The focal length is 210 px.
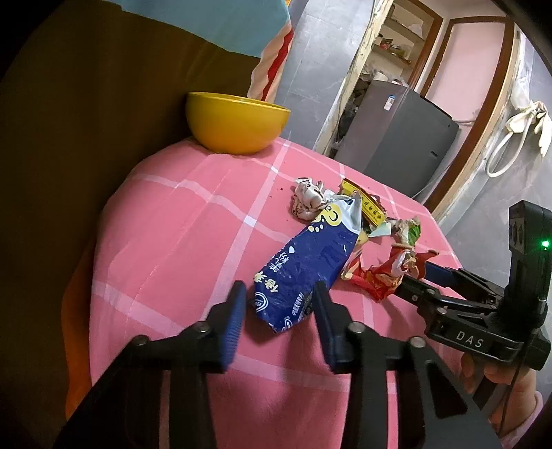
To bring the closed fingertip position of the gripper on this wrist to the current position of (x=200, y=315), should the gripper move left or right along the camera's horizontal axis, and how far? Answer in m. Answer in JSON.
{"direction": "left", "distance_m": 0.042}

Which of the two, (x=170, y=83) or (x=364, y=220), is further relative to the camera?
(x=364, y=220)

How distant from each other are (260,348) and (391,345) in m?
0.072

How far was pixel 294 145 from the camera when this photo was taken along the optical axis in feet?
1.115

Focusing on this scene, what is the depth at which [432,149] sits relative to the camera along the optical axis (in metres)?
0.957

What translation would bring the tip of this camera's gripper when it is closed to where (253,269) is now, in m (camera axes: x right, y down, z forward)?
(-0.015, -0.011, 0.008)

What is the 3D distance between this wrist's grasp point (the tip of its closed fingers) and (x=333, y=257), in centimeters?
5.0

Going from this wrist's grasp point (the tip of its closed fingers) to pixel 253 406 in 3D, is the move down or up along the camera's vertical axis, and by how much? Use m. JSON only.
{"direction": "down", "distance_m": 0.055}

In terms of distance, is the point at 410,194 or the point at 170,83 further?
the point at 410,194

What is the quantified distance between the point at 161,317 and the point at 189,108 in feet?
0.707

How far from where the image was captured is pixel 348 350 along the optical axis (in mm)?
67

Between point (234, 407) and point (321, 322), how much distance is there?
0.064m

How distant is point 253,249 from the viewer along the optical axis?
0.149 m

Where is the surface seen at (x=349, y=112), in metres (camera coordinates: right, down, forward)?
(0.558, -0.931, 1.387)

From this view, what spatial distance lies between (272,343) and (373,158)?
119.0cm

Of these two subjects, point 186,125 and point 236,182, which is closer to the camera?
point 236,182

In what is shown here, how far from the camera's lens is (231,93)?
1.011 feet

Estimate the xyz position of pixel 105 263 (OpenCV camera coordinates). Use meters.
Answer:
(-0.105, 0.019, 0.097)

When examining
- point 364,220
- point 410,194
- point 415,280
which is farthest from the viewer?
point 410,194

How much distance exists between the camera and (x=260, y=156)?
10.16 inches

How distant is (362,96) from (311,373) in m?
1.661

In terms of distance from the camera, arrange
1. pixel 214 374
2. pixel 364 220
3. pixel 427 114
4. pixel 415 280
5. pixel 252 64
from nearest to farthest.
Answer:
1. pixel 214 374
2. pixel 415 280
3. pixel 364 220
4. pixel 252 64
5. pixel 427 114

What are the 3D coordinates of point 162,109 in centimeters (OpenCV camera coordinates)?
(-10.9, -11.8, 15.5)

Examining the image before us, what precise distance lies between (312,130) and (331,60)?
269mm

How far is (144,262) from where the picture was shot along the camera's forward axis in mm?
104

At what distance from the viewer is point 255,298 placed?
0.338 ft

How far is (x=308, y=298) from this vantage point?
0.402 ft
